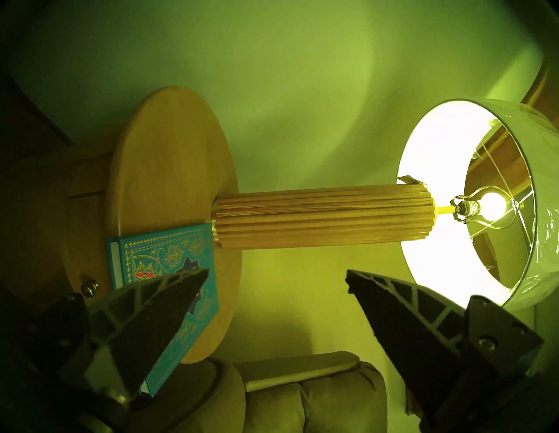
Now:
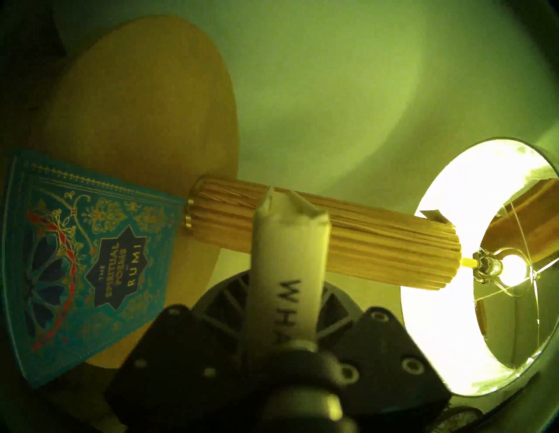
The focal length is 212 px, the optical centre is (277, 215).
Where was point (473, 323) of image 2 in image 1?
[474, 257]
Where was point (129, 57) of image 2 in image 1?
[149, 141]
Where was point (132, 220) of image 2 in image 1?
[187, 251]
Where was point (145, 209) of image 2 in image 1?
[192, 241]
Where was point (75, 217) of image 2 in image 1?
[159, 263]
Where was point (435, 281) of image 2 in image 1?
[419, 232]
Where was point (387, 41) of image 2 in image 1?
[335, 39]
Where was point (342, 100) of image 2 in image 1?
[309, 97]
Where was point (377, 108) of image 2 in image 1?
[341, 95]
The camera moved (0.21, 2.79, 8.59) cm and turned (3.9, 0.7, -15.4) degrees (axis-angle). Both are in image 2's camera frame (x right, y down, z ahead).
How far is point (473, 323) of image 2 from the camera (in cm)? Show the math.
In image 1: (474, 257)
Lens distortion: too large to triangulate
Depth by eye ≈ 46.6 cm
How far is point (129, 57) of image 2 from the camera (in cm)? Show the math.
In image 1: (149, 141)
Lens distortion: too large to triangulate
Depth by eye ≈ 14.8 cm
